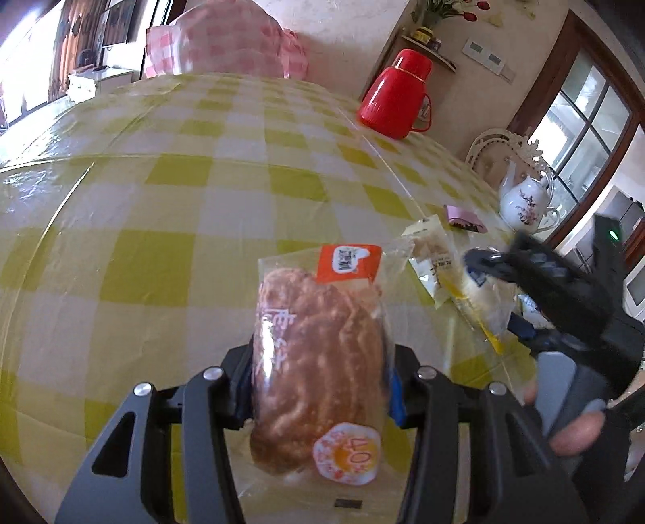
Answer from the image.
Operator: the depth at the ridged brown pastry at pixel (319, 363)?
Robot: 81 millimetres.
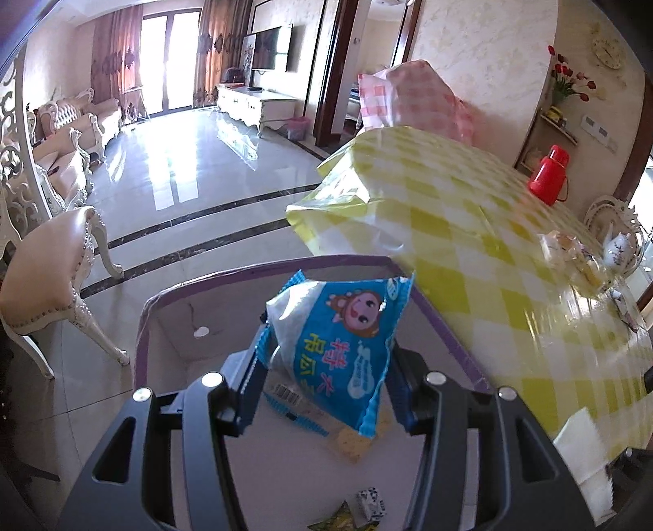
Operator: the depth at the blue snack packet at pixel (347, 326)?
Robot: 94 millimetres.
